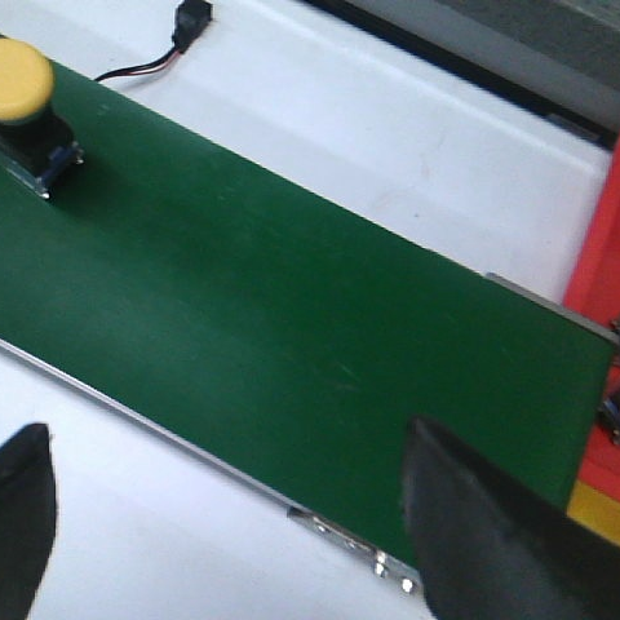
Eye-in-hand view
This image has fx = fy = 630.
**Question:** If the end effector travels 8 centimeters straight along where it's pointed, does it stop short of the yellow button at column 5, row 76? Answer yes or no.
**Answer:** yes

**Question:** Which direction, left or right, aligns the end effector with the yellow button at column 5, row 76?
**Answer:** left

